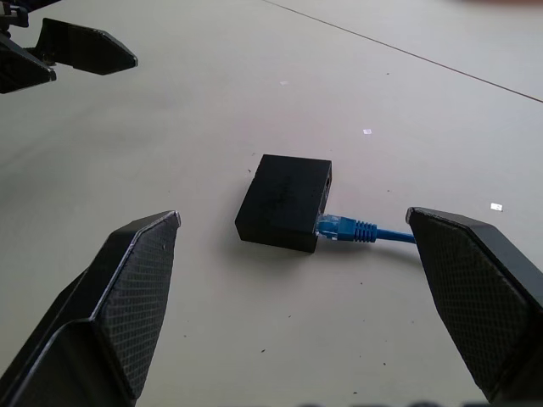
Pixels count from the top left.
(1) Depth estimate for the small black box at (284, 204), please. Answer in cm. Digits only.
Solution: 18.5
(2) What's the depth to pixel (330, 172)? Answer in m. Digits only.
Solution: 0.205
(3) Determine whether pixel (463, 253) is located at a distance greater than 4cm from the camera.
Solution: Yep
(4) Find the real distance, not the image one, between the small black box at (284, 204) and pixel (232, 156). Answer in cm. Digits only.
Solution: 7.6
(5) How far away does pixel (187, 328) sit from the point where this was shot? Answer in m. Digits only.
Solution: 0.165
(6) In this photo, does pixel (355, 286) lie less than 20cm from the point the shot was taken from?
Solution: Yep
